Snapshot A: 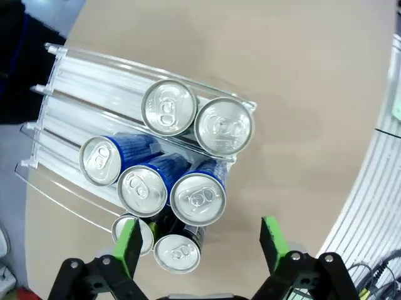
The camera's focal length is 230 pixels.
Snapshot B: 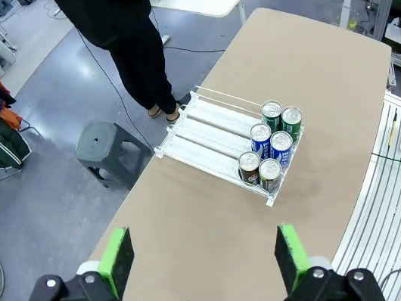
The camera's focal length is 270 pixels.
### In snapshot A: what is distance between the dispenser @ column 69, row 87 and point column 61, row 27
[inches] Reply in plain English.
distance from the dispenser @ column 69, row 87 to point column 61, row 27 is roughly 58.2 inches

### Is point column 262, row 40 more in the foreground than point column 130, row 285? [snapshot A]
nope

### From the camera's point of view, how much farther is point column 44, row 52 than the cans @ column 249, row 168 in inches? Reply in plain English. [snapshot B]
Taking the cans @ column 249, row 168 as the reference, point column 44, row 52 is farther away by 90.9 inches.

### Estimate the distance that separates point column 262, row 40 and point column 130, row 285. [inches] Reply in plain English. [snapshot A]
The distance from point column 262, row 40 to point column 130, row 285 is 13.8 inches.

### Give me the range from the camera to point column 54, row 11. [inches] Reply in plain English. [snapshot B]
The distance between the camera and point column 54, row 11 comes out to 135.1 inches.

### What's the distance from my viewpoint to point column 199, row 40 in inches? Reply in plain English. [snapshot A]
Point column 199, row 40 is at a depth of 12.7 inches.

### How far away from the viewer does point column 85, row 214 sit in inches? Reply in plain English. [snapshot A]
Along the camera's viewing axis, point column 85, row 214 is 14.9 inches out.

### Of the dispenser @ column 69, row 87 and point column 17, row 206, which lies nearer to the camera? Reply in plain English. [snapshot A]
Comparing the dispenser @ column 69, row 87 with point column 17, row 206, the nearer to the camera is the dispenser @ column 69, row 87.

